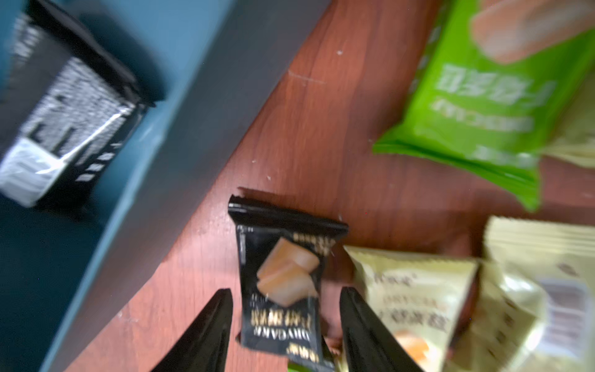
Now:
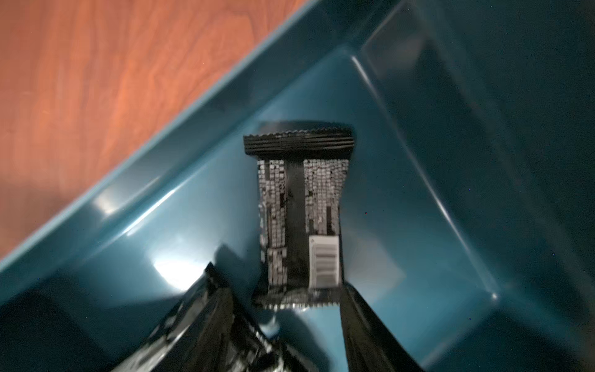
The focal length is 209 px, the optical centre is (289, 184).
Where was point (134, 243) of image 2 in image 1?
out of view
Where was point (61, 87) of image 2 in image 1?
out of view
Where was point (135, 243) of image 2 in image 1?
out of view
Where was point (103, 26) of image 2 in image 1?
out of view
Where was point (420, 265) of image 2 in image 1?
out of view
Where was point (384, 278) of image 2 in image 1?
out of view
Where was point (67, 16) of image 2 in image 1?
out of view
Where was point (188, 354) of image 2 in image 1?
on the gripper
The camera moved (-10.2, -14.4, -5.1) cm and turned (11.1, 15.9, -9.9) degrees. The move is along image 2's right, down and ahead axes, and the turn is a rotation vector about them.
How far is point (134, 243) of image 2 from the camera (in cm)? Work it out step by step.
Same point in image 1: out of view, so can't triangulate
Depth by eye ≈ 10.8 cm
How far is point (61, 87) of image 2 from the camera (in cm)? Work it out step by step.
Same point in image 1: out of view, so can't triangulate
Depth by eye ≈ 9.7 cm
